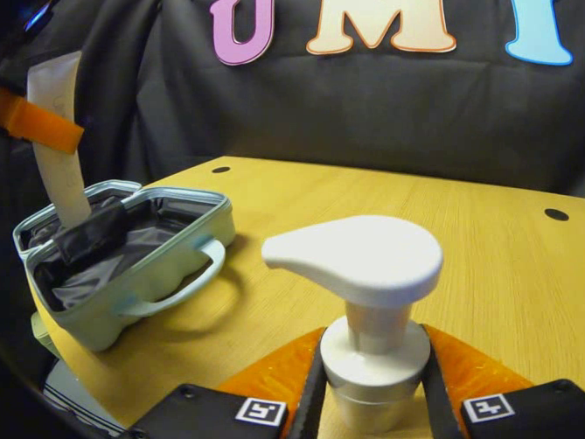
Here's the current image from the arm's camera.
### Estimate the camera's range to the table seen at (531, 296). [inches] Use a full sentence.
From where the picture was taken, the table seen at (531, 296) is about 9.2 inches away.

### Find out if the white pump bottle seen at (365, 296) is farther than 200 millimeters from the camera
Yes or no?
no

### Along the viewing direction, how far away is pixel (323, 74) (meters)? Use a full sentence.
Seen from the camera, pixel (323, 74) lies at a depth of 0.642 meters.

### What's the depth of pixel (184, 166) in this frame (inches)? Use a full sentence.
Pixel (184, 166) sits 41.4 inches from the camera.

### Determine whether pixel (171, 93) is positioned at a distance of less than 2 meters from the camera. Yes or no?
yes

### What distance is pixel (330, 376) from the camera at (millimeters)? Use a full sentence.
In camera coordinates, pixel (330, 376) has a depth of 108 millimeters.

